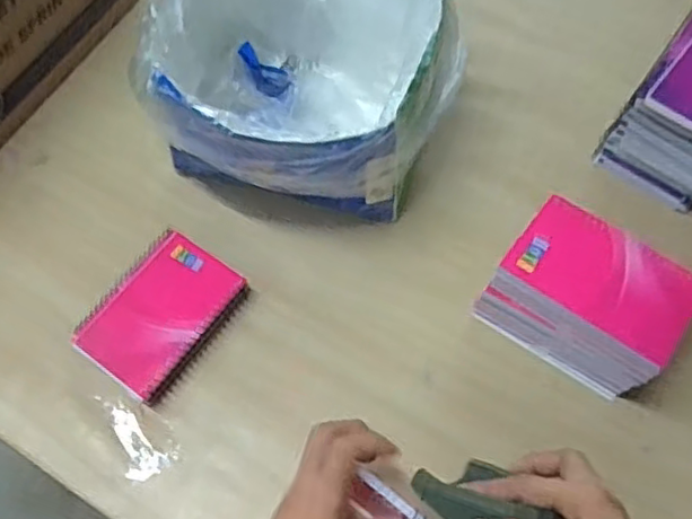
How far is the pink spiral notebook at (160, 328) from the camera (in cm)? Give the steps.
Endpoints: (211, 254), (108, 375)
Actual size ≈ 13.5 cm
Size in the image = √((211 − 108)² + (375 − 254)²) = 159 px
Focal length ≈ 720 px
Distance from the camera = focal length × actual size ÷ size in the image = 720 × 13.5 ÷ 159 = 61.1 cm
